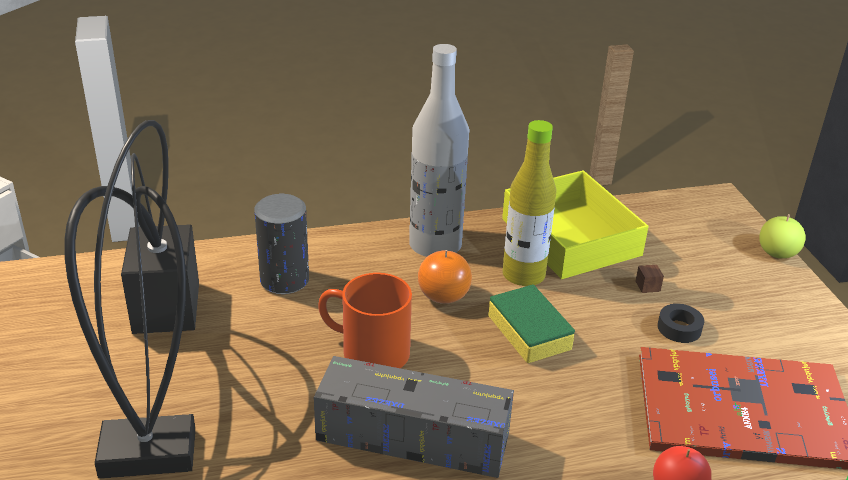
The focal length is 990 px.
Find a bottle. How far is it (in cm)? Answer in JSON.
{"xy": [531, 211], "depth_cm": 127.4}
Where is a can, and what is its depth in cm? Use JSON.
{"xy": [282, 243], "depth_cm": 126.0}
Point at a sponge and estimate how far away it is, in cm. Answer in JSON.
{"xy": [531, 323], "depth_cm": 122.8}
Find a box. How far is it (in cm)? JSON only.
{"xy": [413, 415], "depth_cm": 104.3}
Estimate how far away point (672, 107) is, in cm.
382.7
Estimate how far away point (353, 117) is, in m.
3.678
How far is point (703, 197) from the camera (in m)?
1.544
